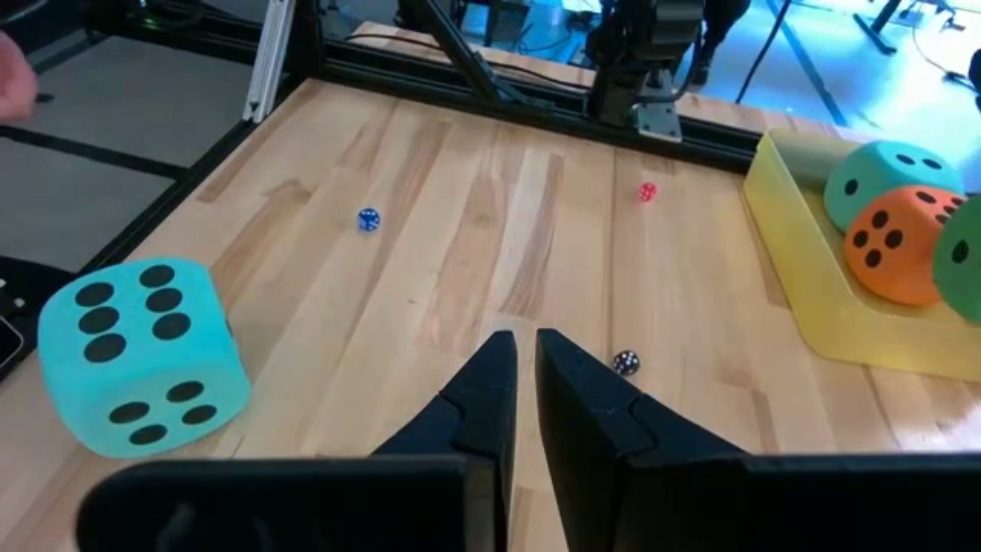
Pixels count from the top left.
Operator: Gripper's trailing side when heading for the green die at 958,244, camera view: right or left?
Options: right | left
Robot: left
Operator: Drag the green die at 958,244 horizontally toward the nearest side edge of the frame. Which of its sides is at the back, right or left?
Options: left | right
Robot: left
